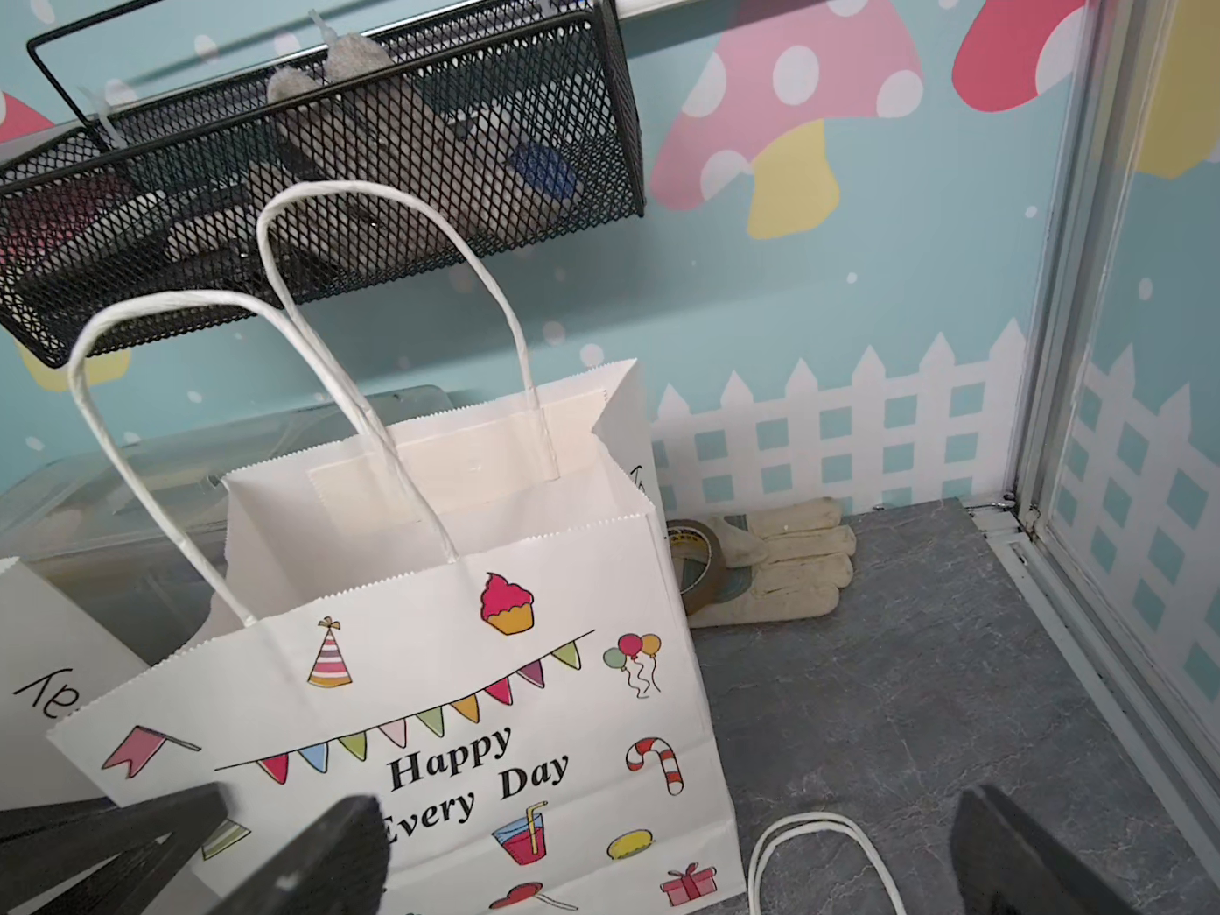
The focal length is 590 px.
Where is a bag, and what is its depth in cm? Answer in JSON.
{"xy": [453, 665], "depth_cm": 21.4}
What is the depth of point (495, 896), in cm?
28.9
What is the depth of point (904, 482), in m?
0.60
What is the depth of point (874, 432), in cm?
57.5
